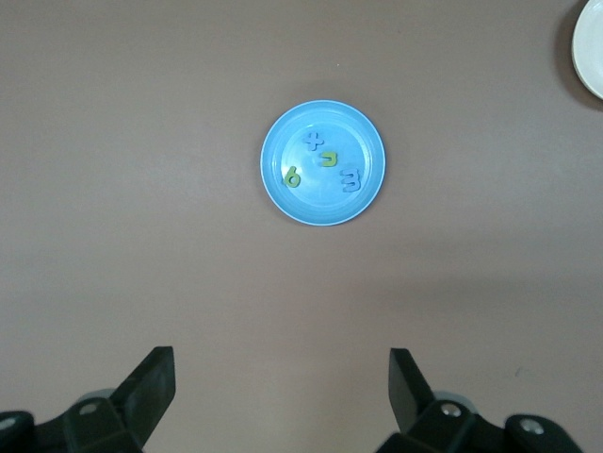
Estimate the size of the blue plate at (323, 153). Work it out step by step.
Physical span ≈ 19.9 cm
Edges: (322, 100), (322, 225)
Span in the image = 225 - 100 = 125 px
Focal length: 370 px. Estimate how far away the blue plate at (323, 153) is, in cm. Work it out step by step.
Depth = focal length * physical span / span in the image = 370 * 19.9 / 125 = 58.9 cm
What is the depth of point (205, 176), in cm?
62.1
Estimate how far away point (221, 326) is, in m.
0.638
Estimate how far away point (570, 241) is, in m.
0.599
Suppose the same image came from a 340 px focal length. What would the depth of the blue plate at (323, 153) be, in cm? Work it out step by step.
Depth = focal length * physical span / span in the image = 340 * 19.9 / 125 = 54.1 cm
